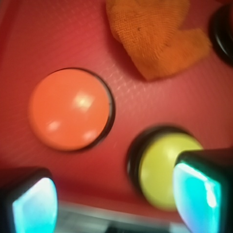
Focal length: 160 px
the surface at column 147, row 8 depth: 13.3 cm
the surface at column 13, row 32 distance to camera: 16.6 cm
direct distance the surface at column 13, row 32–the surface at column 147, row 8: 14.3 cm
